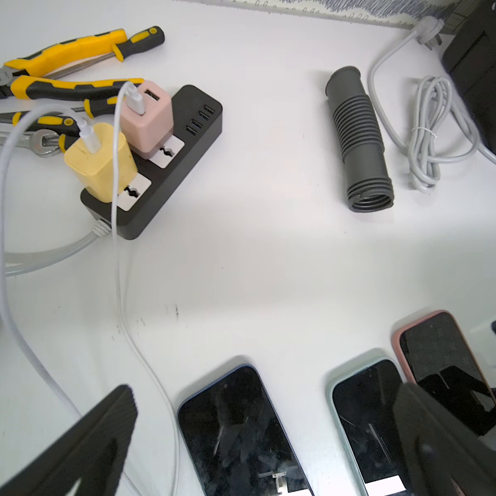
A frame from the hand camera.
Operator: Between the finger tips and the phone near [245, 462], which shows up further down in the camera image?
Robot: the phone near [245, 462]
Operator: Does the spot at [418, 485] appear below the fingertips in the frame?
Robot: yes
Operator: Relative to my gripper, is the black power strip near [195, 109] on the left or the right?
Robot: left
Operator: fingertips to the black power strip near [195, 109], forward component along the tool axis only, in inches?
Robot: 9.8in
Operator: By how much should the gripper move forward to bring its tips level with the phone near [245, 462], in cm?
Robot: 5.8cm
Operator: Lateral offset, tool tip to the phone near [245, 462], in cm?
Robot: 1.6cm left
